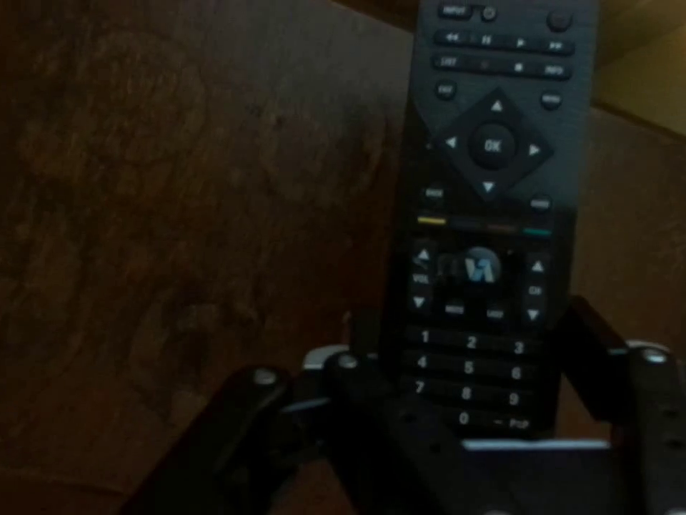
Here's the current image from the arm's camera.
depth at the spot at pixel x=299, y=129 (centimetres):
23
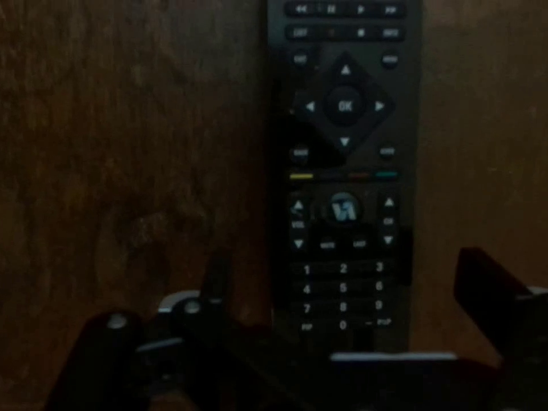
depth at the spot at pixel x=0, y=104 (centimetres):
16
